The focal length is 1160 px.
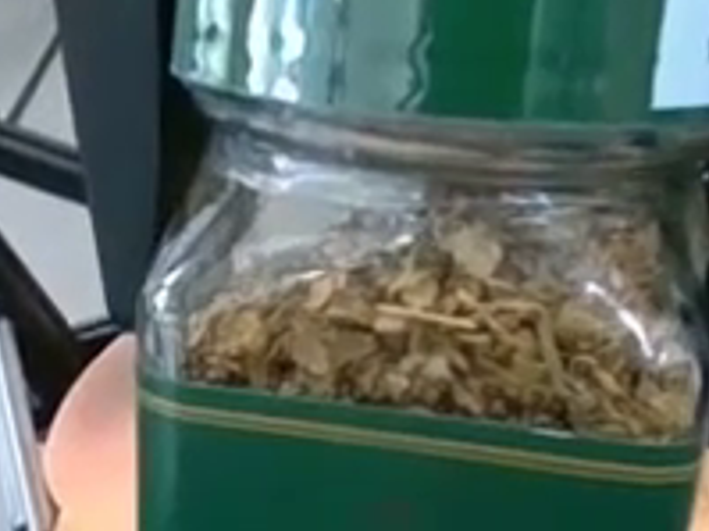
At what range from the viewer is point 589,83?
0.075m

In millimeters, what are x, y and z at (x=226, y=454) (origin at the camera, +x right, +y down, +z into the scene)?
(-10, 14, 84)

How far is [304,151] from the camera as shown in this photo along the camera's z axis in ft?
0.267

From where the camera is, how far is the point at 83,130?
0.097m

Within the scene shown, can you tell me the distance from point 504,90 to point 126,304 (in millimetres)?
40

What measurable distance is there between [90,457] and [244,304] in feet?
1.745

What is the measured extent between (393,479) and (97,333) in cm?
63.4

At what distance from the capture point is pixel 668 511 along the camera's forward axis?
82 mm

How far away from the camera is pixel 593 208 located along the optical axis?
0.264 feet

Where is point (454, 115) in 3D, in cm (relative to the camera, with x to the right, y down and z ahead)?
(0.6, -0.9, 7.5)

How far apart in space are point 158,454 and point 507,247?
0.099ft

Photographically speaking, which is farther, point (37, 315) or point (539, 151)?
point (37, 315)

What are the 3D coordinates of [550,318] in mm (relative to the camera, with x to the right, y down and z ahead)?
(13, 4, 79)

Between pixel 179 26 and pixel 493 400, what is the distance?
0.035 m

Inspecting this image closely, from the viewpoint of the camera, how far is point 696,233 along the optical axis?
85 mm

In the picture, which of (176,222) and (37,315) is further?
(37,315)

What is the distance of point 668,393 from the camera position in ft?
0.264

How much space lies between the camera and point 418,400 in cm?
8.0

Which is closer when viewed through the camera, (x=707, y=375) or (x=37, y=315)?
(x=707, y=375)

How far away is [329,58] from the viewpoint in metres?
0.076

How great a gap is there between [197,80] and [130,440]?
54.8 centimetres
